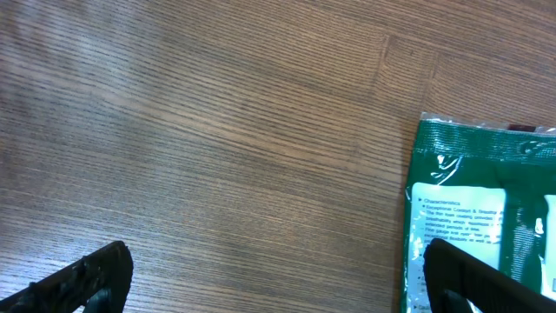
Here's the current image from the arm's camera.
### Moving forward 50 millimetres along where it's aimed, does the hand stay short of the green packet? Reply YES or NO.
YES

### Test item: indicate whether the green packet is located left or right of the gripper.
right

